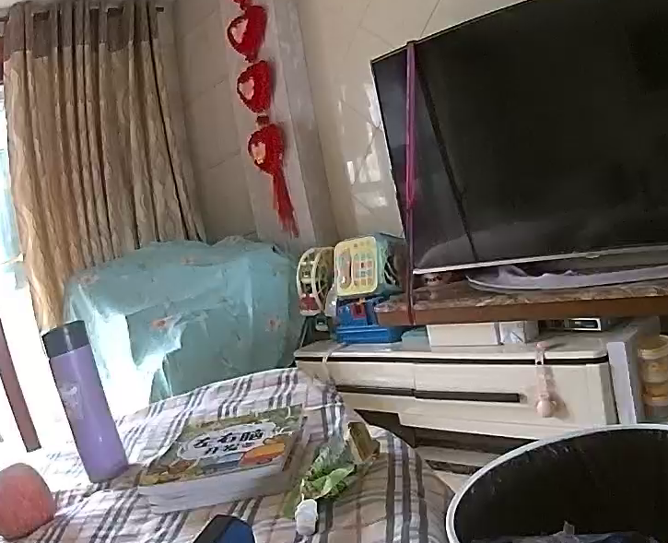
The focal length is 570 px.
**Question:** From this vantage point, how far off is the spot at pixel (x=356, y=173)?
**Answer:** I'd say 2.1 metres.

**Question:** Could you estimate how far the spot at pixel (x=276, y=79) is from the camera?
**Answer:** 2.2 metres.

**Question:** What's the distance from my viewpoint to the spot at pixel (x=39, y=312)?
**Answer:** It's about 2.3 metres away.

